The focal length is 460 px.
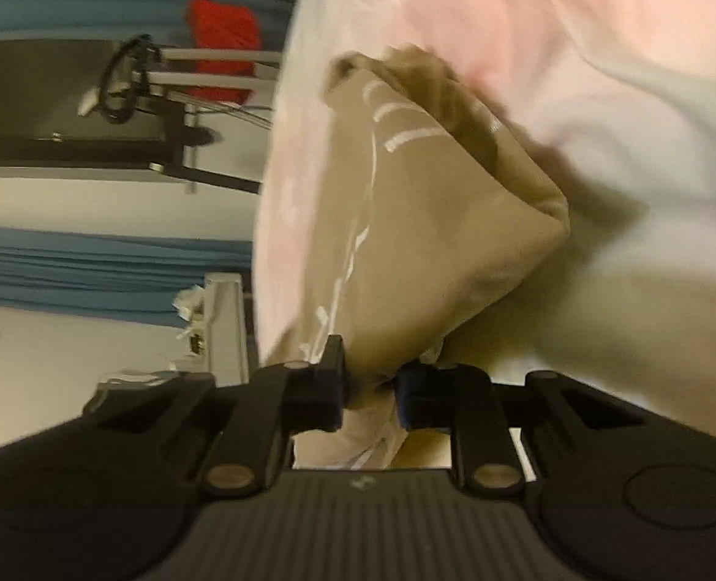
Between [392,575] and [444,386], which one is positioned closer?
[392,575]

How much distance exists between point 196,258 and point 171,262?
0.406 ft

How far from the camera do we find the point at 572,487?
2.11 inches

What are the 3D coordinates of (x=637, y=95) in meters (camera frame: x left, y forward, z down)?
(-0.079, 0.102, -0.053)

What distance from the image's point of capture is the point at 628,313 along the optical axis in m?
0.119

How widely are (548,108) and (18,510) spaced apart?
173 mm

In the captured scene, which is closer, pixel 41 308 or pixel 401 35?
pixel 401 35

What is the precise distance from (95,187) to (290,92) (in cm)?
160.9

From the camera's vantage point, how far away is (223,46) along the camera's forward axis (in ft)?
3.543

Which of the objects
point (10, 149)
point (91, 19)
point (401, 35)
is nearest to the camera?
point (401, 35)

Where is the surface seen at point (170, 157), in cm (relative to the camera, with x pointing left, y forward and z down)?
(81.7, 179.1, -56.1)

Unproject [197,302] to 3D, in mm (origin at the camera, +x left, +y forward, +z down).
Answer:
(712, 1938, 62)

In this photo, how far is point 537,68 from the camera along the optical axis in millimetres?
140

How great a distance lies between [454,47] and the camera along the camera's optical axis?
0.195m

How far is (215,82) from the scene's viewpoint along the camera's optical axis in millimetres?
995

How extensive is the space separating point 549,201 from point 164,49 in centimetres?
127.9

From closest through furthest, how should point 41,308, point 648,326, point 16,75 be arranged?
point 648,326 → point 16,75 → point 41,308

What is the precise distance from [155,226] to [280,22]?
109.6 cm

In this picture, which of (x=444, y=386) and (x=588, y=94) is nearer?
(x=444, y=386)

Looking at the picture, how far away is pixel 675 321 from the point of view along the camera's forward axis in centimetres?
10.4

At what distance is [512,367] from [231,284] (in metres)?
1.887

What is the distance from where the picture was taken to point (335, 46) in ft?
1.221

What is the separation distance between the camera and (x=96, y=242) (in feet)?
6.034
